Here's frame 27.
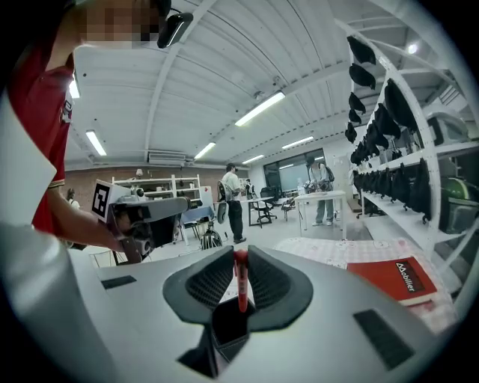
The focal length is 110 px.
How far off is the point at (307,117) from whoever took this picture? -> 2.82 meters
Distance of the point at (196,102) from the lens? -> 1.92 meters
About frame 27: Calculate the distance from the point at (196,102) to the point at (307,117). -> 3.12 meters
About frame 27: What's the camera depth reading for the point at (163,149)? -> 3.40 meters
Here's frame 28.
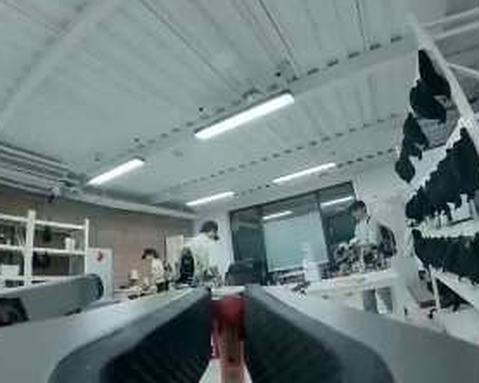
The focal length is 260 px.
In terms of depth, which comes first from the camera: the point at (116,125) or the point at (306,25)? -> the point at (306,25)
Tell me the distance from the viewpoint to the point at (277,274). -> 5.76 meters
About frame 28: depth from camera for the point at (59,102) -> 2.57 meters
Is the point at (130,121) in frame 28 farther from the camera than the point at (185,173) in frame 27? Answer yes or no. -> no
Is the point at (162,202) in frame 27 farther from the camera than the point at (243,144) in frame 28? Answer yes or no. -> no
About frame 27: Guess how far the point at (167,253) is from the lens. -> 2.04 meters
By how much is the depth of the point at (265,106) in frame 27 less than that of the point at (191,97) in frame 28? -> 1.05 meters
